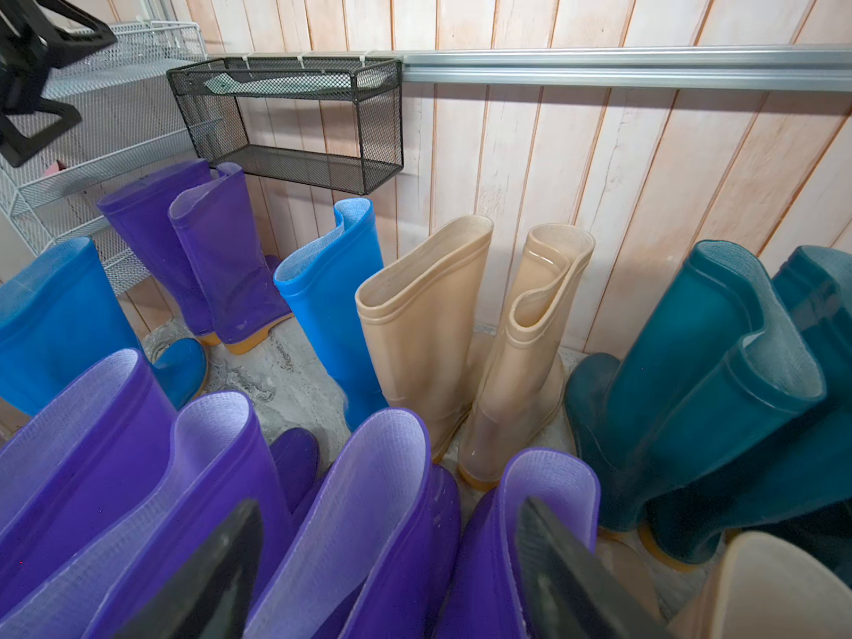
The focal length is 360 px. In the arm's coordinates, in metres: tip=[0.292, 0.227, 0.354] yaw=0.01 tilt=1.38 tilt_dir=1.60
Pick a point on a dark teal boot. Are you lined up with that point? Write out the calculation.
Dark teal boot: at (733, 496)
Spot straight below the gripper: (409, 614)
Error right in the picture ≈ 0.246 m
Error up in the picture ≈ 0.097 m
Picture right, in the arm's axes = (cos(yaw), sin(yaw)) = (cos(0.01), sin(0.01)) = (1.000, 0.010)
Picture up, in the arm's axes = (-sin(yaw), cos(yaw)) = (-0.010, 1.000)
Move = error right × picture right + error up × picture up = 0.246 × (1.000, 0.010) + 0.097 × (-0.010, 1.000) = (0.245, 0.099) m
Target = tip + move = (0.292, 0.227) + (0.245, 0.099) = (0.537, 0.326) m
Distance to move = √(0.245² + 0.099²) = 0.264 m
Lined up (within 0.02 m)? 0.264 ≥ 0.02, so no
